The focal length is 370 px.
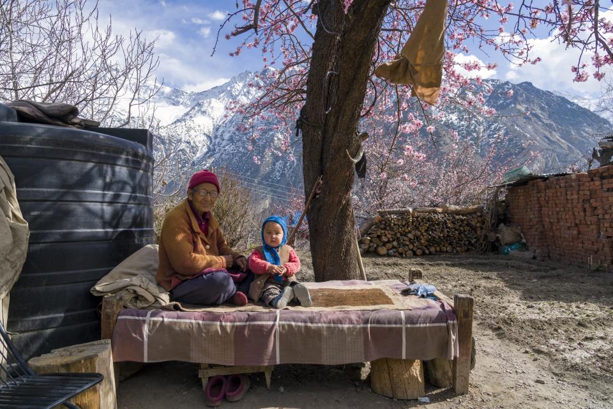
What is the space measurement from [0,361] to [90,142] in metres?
1.46

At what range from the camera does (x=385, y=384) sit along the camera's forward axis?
2691mm

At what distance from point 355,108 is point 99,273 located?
9.23 feet

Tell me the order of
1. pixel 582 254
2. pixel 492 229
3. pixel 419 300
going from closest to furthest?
pixel 419 300
pixel 582 254
pixel 492 229

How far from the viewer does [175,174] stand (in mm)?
8859

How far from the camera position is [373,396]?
8.81ft

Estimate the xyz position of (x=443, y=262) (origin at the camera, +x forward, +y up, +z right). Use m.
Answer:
(8.17, -1.26, 2.99)

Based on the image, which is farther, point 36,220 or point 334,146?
point 334,146

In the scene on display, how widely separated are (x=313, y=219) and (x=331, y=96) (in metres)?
1.37

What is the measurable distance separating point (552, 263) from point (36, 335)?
8604mm

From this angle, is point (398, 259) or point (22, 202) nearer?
point (22, 202)

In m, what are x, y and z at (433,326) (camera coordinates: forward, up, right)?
(2.63, -0.86, 0.89)

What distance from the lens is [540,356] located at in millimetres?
3404

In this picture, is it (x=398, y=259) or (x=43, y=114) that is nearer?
(x=43, y=114)

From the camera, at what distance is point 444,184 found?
41.1 feet

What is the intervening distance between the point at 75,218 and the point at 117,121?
18.5 feet

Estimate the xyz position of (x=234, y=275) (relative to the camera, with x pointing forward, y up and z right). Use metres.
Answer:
(3.05, -0.58, -0.59)

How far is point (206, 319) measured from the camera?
2.58 m

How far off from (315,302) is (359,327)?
43 centimetres

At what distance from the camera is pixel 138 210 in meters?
3.06

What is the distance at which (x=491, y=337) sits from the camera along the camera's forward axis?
3951mm

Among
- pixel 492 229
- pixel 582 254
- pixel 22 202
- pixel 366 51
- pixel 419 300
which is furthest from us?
pixel 492 229

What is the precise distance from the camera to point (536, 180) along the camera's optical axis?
842 cm
